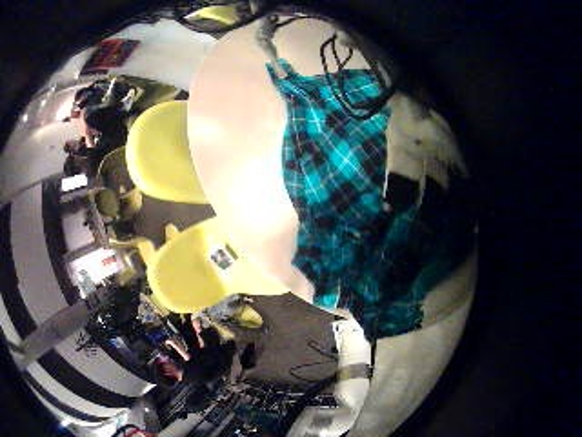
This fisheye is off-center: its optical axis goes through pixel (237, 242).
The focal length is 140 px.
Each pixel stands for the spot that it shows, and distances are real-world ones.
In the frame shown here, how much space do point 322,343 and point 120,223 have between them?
418.5 cm

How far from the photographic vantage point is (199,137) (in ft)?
0.877

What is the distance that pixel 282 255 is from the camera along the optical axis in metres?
0.266

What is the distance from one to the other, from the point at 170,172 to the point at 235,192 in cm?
28.6

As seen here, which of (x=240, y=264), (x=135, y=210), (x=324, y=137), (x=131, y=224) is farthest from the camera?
(x=131, y=224)

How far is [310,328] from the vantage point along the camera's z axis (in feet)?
3.902

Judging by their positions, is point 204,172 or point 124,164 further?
point 124,164

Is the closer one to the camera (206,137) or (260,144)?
(260,144)

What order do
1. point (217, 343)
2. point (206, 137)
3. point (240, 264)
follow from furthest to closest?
point (217, 343)
point (240, 264)
point (206, 137)

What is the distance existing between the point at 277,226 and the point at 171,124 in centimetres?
51.4

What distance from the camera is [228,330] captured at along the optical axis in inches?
46.45

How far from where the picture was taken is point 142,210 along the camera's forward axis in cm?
222.4

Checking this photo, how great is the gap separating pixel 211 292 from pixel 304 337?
4.223 ft

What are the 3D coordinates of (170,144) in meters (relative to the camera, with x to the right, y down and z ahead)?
(-0.235, -0.342, 0.382)

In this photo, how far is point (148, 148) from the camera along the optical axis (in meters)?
0.343

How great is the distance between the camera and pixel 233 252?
0.769 meters

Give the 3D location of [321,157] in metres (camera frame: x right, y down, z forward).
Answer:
(0.118, -0.119, 0.152)

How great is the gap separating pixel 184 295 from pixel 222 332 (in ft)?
2.461

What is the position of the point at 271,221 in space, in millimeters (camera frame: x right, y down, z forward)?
(67, -40, 254)

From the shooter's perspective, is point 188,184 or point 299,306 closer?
point 188,184

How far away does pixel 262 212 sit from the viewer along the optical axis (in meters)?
0.257

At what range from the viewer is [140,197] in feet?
6.943

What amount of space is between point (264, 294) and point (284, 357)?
1.589 m
